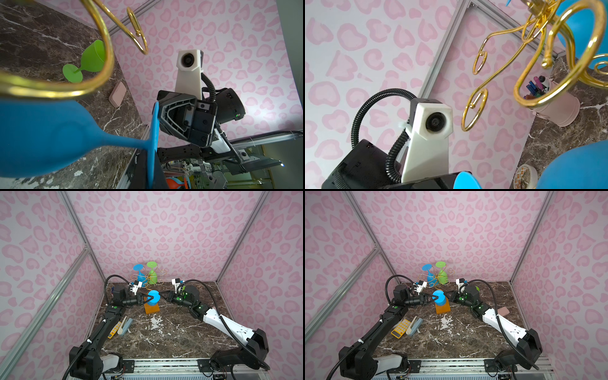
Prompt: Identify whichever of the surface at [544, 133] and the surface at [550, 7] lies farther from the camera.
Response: surface at [544, 133]

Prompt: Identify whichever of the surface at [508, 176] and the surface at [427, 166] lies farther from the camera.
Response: surface at [508, 176]

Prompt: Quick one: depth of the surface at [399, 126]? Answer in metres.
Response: 0.632

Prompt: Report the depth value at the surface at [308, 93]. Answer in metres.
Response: 0.609

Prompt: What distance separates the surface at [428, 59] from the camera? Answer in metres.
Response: 0.671

